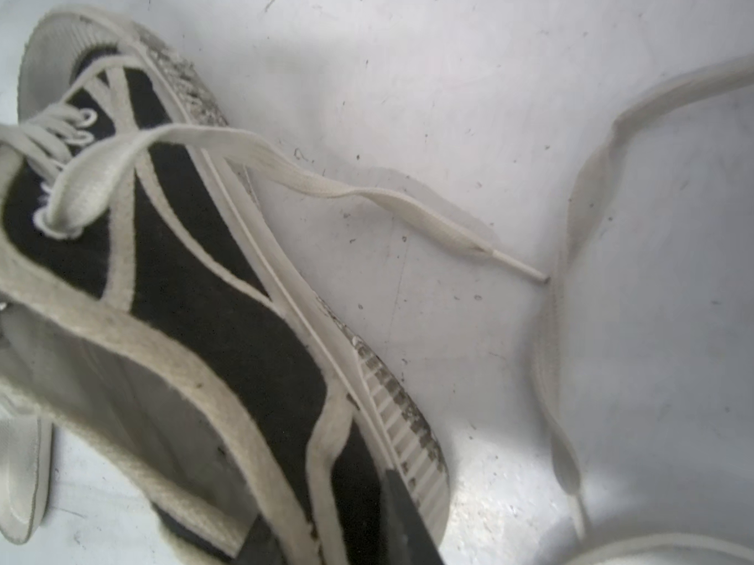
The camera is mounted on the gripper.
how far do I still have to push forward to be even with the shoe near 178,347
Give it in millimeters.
6 millimeters from the fingertips.

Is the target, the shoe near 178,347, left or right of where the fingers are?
Confirmed: left.

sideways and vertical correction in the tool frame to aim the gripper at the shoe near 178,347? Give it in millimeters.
Shift 37 millimeters left and 38 millimeters up.

